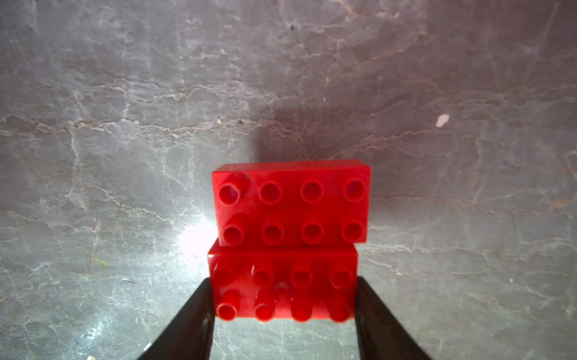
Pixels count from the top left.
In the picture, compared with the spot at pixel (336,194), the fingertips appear lower.
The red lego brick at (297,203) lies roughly 4.3 cm from the fingertips.
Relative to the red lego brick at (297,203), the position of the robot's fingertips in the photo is lower.
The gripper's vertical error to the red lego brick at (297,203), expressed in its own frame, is 4.2 cm up.
